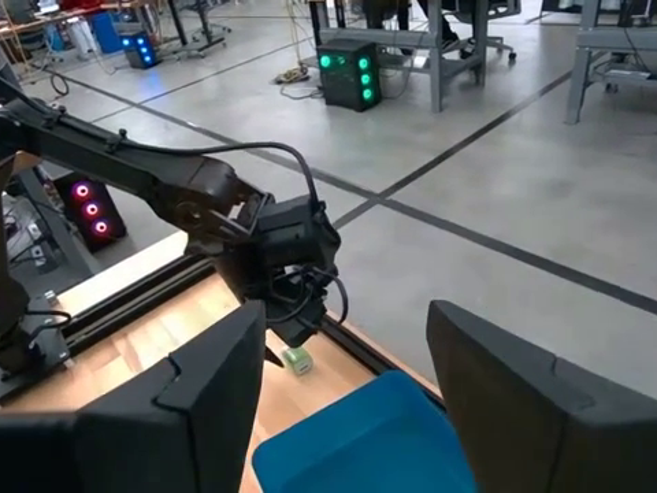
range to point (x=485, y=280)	1.9 meters
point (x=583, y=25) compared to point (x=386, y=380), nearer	point (x=386, y=380)
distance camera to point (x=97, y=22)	5.9 meters
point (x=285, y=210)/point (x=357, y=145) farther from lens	point (x=357, y=145)
